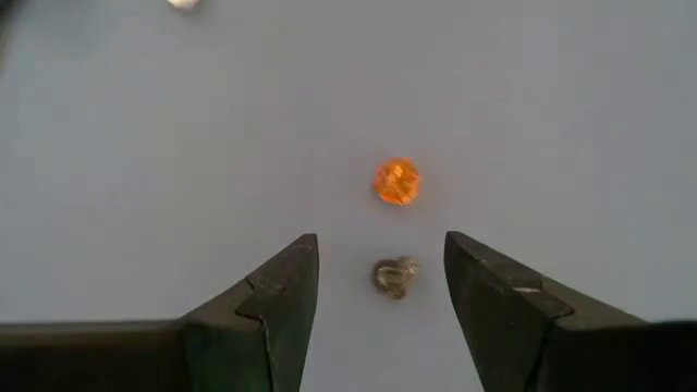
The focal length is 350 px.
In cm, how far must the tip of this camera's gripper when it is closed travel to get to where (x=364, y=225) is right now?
7.7

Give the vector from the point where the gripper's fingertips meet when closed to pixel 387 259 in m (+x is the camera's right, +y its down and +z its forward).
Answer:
(0.012, 0.015, 0.074)

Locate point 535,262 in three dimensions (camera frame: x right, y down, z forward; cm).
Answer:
(9.8, 3.5, 18.1)

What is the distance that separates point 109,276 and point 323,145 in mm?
134

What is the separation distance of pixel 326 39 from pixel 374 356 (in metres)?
0.174

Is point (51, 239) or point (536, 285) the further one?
point (51, 239)

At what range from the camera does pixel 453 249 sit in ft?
0.317

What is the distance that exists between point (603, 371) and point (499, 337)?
0.091 ft

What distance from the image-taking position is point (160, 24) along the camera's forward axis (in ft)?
0.687

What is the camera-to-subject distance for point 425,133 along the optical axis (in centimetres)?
19.3

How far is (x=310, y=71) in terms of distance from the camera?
0.201 metres

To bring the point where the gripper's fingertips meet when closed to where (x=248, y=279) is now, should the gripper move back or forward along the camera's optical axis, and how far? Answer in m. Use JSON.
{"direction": "back", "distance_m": 0.033}

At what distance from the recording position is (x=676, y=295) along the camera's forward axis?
0.176 metres

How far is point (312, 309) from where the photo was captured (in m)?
0.095

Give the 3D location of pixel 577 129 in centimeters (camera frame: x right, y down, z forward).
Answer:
(12.7, -3.6, 19.0)

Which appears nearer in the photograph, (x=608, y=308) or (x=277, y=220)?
(x=608, y=308)

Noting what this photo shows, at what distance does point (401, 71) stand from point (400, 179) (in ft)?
0.209

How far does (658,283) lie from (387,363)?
0.470 feet

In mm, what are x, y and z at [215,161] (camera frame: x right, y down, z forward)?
(-71, -19, 194)

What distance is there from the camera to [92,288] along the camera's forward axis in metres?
0.186

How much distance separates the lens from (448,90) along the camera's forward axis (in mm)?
196

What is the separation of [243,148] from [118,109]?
0.257 ft

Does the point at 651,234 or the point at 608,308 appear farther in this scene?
the point at 651,234

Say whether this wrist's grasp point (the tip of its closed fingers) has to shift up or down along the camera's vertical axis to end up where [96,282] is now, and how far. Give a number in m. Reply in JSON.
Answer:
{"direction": "down", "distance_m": 0.028}

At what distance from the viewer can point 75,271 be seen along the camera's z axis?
0.614ft
